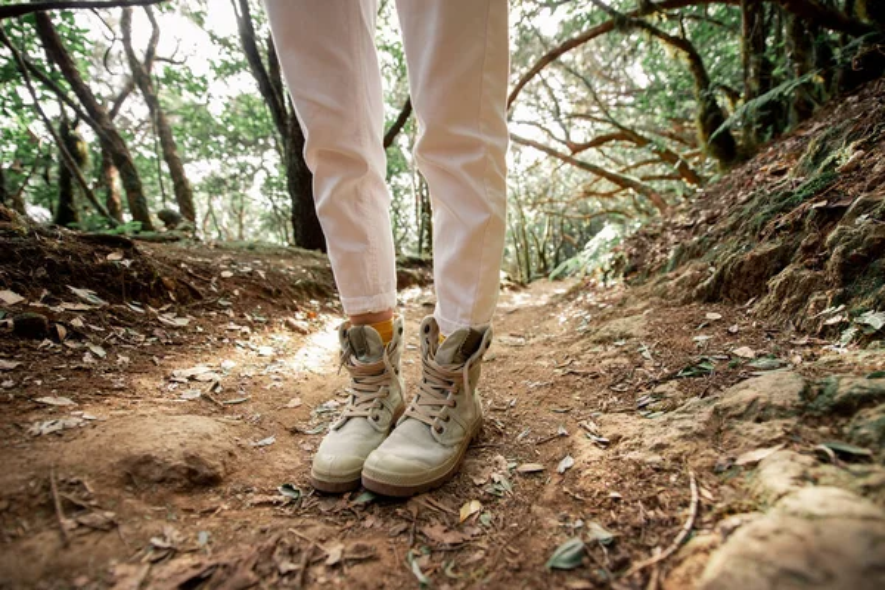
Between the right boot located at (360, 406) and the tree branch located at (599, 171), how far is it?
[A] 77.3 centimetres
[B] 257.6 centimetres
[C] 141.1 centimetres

[B]

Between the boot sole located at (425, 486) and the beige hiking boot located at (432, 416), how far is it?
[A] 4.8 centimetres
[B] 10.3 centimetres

[B]

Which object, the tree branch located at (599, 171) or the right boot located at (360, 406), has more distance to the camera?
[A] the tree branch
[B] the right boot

[A]

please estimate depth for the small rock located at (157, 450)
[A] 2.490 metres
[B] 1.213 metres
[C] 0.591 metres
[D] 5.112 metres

[C]

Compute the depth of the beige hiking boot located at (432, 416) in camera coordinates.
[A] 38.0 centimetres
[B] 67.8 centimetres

[B]

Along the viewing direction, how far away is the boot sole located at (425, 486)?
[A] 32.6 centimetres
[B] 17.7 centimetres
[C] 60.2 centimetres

[C]

